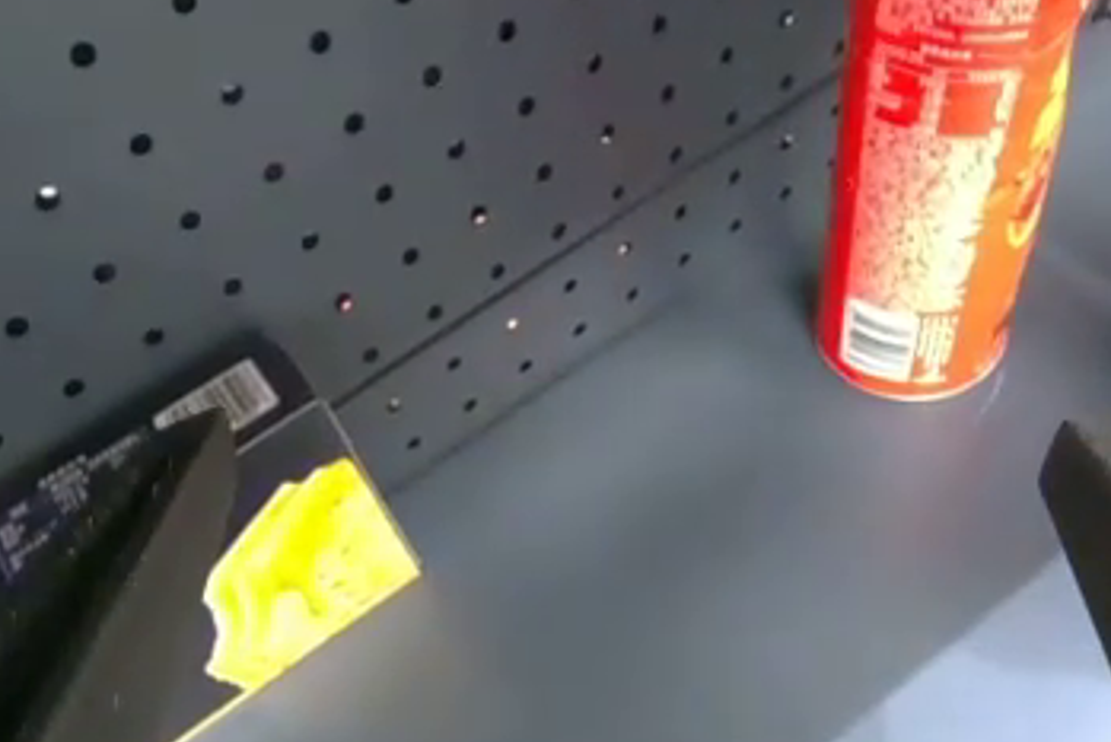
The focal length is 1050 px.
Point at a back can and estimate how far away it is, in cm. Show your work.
Pixel: (940, 183)
Endpoints: (837, 143), (1052, 166)
Span in pixels = √((1052 − 837)² + (166 − 143)²) = 216 px
Real span ≈ 5.7 cm
Distance from the camera = focal length × real span ÷ span in pixels = 1050 × 5.7 ÷ 216 = 27.7 cm
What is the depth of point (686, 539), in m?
0.35
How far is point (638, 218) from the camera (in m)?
0.36
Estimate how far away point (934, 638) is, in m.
0.32
